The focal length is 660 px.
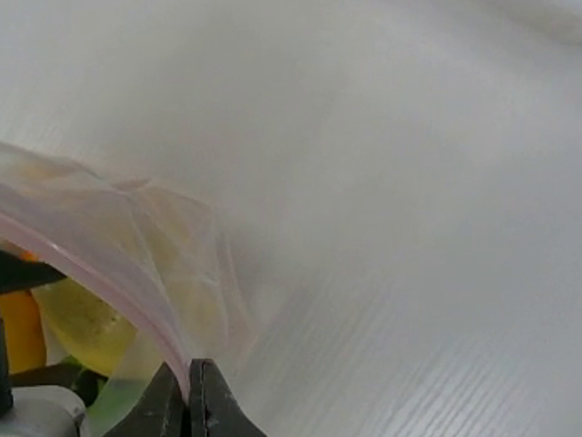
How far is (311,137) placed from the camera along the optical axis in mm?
391

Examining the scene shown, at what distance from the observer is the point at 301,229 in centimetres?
38.4

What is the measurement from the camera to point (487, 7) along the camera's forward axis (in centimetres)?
39.6

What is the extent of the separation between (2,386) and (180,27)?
296 millimetres

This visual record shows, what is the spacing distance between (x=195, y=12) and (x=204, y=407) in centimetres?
33.6

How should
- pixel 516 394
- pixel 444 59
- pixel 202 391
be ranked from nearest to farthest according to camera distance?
1. pixel 202 391
2. pixel 516 394
3. pixel 444 59

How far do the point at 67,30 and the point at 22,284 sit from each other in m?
0.244

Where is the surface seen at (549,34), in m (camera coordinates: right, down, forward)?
(0.139, -0.099, 0.387)

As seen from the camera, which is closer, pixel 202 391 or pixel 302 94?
pixel 202 391

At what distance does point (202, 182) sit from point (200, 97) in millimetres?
51

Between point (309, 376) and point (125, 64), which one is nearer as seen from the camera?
point (309, 376)

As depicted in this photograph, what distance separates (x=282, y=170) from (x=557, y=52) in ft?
0.539

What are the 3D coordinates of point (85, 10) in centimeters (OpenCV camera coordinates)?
(-12.8, -12.9, 40.7)

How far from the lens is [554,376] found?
369mm

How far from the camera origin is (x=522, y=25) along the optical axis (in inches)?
15.50

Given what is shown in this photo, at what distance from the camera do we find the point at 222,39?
1.314ft

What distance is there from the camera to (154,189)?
1.271 ft

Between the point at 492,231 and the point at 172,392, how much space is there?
0.975 feet

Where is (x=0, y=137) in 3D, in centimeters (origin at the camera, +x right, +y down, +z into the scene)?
(-18.3, -5.2, 39.8)

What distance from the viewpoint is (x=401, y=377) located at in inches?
14.63

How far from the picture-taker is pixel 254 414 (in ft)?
1.219

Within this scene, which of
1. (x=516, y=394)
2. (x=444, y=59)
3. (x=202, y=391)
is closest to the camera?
(x=202, y=391)

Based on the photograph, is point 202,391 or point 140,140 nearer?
point 202,391
